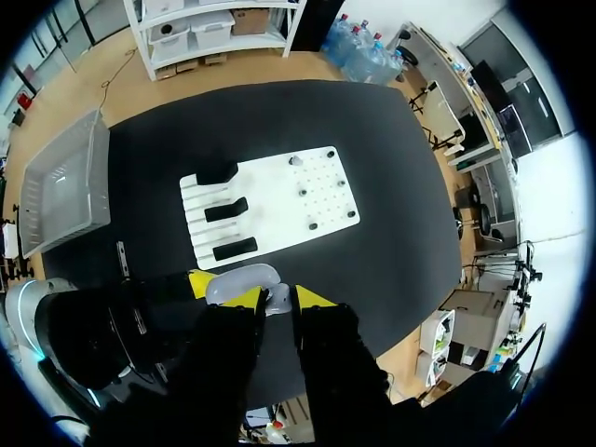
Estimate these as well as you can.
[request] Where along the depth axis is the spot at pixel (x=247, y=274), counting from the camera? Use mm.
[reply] 112 millimetres
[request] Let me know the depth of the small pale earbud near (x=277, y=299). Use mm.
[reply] 106 millimetres
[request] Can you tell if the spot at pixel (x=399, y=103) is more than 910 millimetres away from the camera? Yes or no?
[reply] No
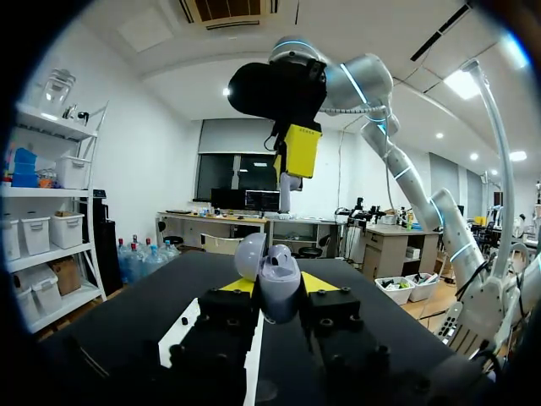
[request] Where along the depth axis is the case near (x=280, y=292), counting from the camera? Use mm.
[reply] 93 millimetres
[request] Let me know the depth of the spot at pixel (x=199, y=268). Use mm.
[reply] 520 millimetres
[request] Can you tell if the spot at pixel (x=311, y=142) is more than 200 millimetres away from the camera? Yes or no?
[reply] No
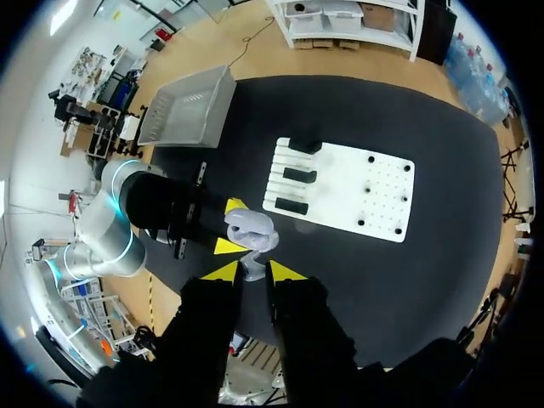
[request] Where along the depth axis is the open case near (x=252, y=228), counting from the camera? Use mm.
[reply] 159 millimetres
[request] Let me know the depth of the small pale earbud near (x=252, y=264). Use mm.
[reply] 102 millimetres
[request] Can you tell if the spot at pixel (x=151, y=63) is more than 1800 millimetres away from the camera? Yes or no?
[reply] Yes
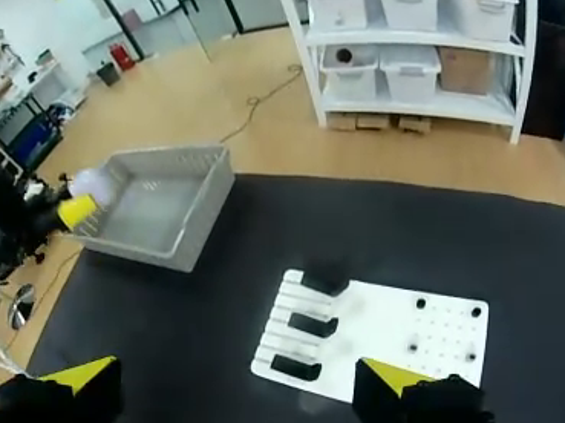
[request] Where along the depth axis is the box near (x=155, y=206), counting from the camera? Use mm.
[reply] 660 millimetres
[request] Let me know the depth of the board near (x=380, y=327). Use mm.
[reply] 381 millimetres
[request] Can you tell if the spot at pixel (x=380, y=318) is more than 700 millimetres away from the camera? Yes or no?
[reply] No
